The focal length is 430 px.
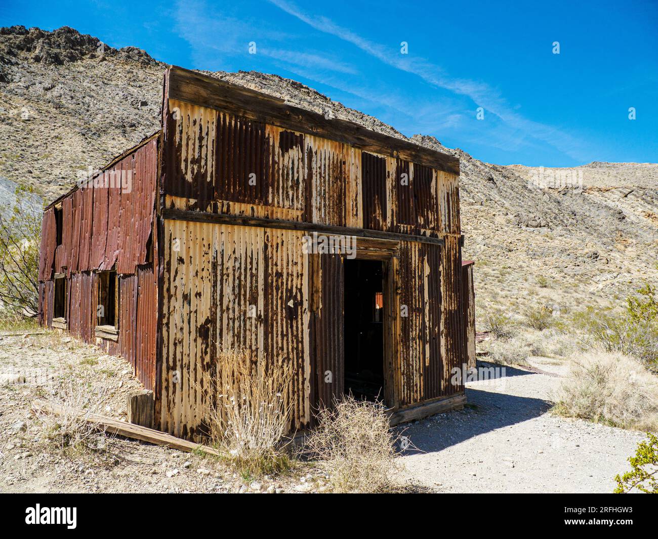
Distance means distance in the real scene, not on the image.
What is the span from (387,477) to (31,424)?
413cm

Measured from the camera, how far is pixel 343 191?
7.52 m

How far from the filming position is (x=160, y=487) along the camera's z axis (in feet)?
14.3

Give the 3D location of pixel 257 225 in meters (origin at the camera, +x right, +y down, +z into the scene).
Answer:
(-1.05, -0.64, 6.32)

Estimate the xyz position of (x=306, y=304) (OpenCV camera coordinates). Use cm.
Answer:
(-35, 55, 682)

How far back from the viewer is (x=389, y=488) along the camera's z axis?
16.3ft

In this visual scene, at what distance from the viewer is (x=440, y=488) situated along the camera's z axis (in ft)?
17.5

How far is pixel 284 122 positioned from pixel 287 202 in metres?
1.28

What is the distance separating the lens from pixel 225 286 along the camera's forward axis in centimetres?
594

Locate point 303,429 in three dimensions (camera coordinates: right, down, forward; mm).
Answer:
(-385, 2417, 6504)

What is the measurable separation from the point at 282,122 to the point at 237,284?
2.67 metres

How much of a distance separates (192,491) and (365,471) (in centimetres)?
188

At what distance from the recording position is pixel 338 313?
284 inches

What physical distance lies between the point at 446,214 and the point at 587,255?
31702mm

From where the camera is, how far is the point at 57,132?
31781mm

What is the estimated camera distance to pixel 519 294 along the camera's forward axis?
1062 inches

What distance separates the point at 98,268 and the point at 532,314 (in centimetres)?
2134
